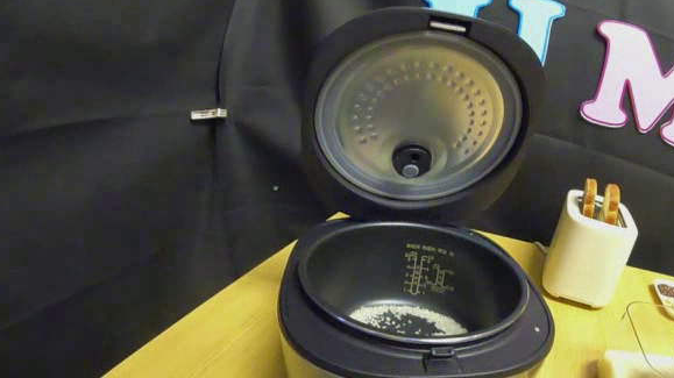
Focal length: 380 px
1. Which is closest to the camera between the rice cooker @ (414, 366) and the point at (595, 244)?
The rice cooker @ (414, 366) is closer.
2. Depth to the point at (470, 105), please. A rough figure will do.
Estimated at 35 cm.
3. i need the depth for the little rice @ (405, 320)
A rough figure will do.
Close to 39 cm.
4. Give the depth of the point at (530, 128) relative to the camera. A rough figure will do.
Depth: 34 cm.
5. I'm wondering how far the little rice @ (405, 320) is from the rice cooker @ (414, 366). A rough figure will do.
That's roughly 19 cm.
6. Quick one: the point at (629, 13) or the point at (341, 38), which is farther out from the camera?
the point at (629, 13)
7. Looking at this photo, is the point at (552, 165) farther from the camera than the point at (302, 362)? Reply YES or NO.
YES
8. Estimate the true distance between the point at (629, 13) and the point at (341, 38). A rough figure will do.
Straight line: 76 cm.
